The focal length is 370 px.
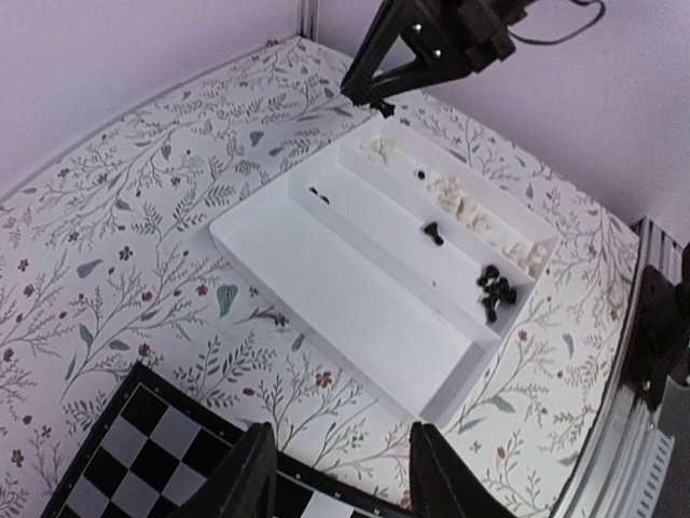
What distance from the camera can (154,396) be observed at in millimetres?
249

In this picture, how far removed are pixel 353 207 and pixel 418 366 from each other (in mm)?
179

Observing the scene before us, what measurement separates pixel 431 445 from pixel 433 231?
31.1cm

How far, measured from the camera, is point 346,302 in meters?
0.33

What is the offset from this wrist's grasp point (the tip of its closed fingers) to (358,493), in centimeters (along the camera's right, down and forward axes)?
(1.2, 12.2, 13.4)

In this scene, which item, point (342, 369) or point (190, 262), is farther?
point (190, 262)

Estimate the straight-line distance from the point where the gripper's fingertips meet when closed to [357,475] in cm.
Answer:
19.6

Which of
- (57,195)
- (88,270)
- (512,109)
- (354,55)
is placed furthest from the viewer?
(354,55)

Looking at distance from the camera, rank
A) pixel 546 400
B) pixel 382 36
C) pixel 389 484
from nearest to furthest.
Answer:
1. pixel 382 36
2. pixel 389 484
3. pixel 546 400

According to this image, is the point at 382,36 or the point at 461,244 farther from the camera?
the point at 461,244

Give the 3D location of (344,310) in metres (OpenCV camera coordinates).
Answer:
(0.002, 0.050, 0.324)

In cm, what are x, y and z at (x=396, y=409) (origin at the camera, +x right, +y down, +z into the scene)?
(4.2, 12.1, 26.7)

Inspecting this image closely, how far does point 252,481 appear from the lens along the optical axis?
7.3 centimetres

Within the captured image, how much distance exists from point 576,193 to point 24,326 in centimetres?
71.2

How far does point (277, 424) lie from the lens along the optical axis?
265 mm

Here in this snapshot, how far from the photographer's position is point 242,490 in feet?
0.21

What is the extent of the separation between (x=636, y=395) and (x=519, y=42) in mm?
490

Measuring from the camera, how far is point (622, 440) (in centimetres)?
26.6

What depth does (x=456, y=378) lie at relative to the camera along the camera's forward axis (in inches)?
11.71

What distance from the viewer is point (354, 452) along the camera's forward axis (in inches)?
10.18

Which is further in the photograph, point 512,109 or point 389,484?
point 512,109

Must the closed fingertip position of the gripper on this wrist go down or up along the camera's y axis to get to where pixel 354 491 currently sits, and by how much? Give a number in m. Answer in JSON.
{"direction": "down", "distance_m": 0.120}

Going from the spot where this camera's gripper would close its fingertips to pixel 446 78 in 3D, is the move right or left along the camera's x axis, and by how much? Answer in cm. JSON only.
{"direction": "right", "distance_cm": 6.7}

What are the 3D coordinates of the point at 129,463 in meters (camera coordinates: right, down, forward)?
(-0.161, 0.159, 0.216)

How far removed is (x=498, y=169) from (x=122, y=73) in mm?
566

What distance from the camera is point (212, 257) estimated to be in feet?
1.13

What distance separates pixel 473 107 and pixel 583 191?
0.751 ft
